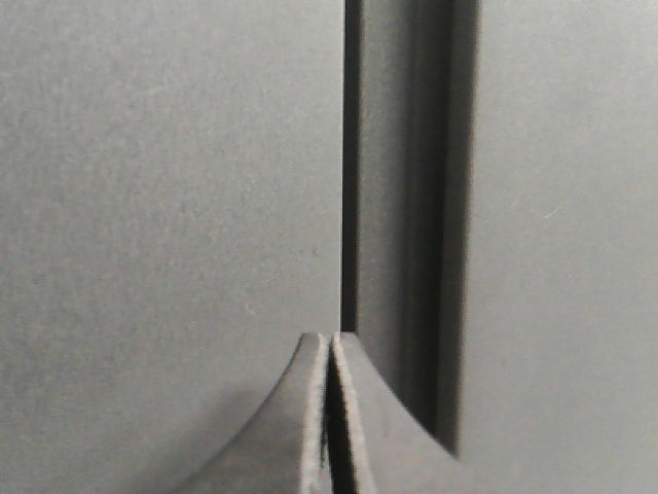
**Question:** Which one's nearer, the spot at pixel (x=373, y=230) or the spot at pixel (x=97, y=42)?
**Answer:** The closer one is the spot at pixel (x=97, y=42).

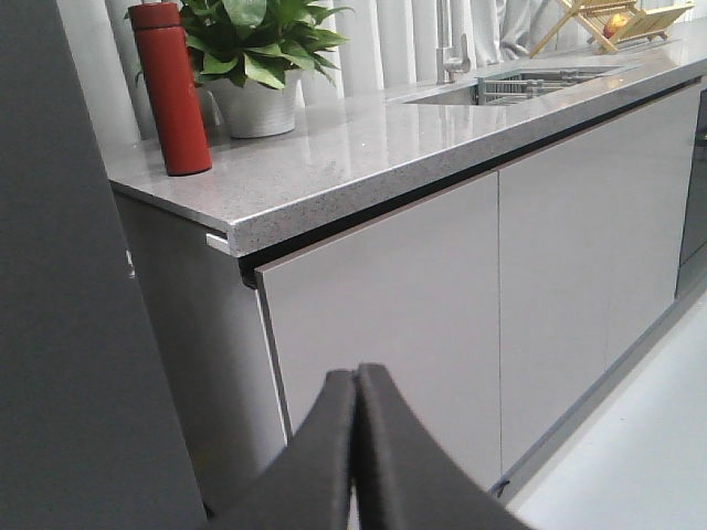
**Question:** Which one's nearer, the spot at pixel (x=373, y=219) or the spot at pixel (x=32, y=371)?
**Answer:** The closer one is the spot at pixel (x=32, y=371).

